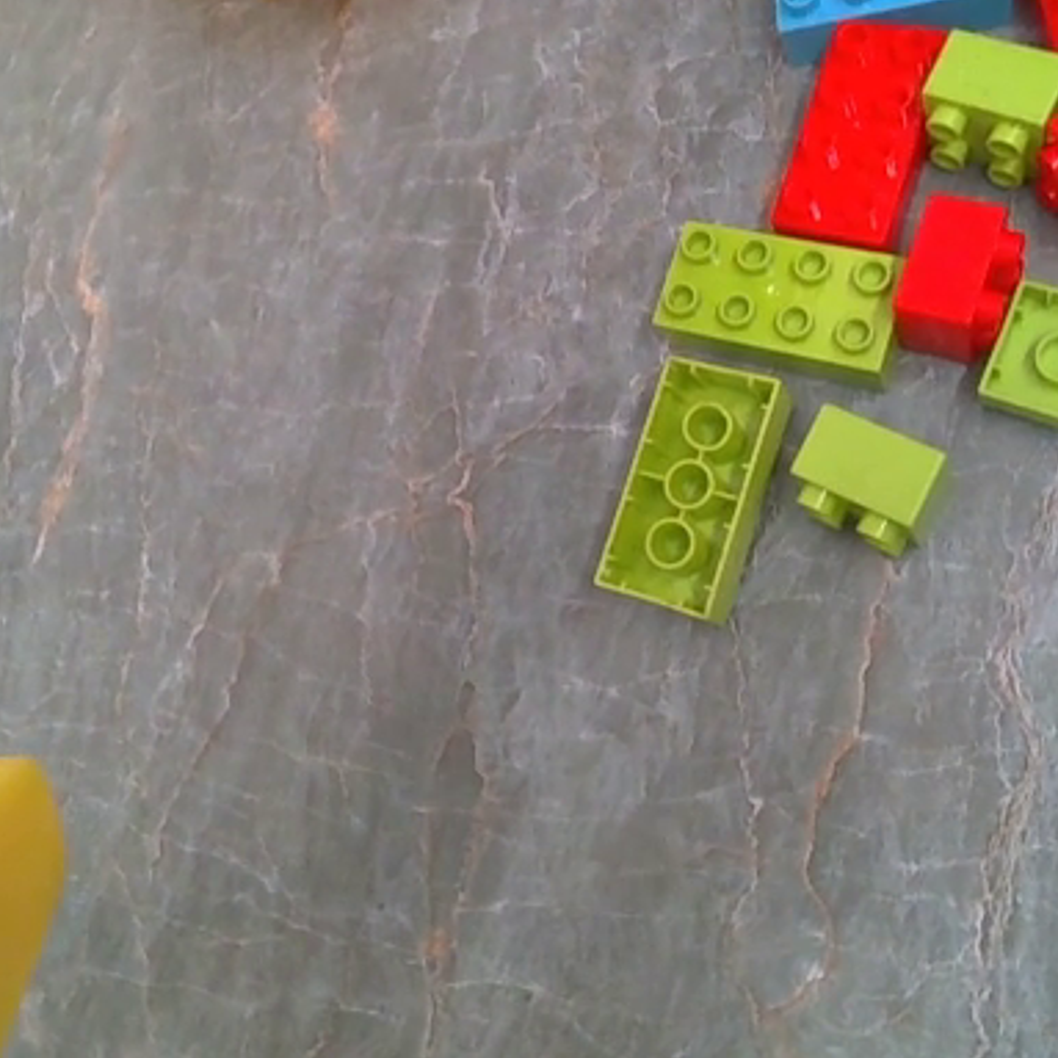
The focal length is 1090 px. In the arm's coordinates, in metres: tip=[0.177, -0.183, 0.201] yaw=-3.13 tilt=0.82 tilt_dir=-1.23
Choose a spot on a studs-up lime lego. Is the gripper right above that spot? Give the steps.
Studs-up lime lego: at (788, 302)
Going straight down, the gripper lands at: (864, 776)
Gap right in the image ≈ -0.008 m
Gap up in the image ≈ 0.117 m
Image right, in the arm's axes = (cos(yaw), sin(yaw)) = (cos(-3.13), sin(-3.13)) = (-1.000, -0.012)
Image up, in the arm's axes = (-sin(yaw), cos(yaw)) = (0.012, -1.000)
Move = gap right · image right + gap up · image up = -0.008 · (-1.000, -0.012) + 0.117 · (0.012, -1.000) = (0.009, -0.117) m
Target = tip + move = (0.177, -0.183) + (0.009, -0.117) = (0.186, -0.300) m
Distance to move = √(0.009² + (-0.117)²) = 0.117 m
Lined up (within 0.02 m)? 0.117 ≥ 0.02, so no
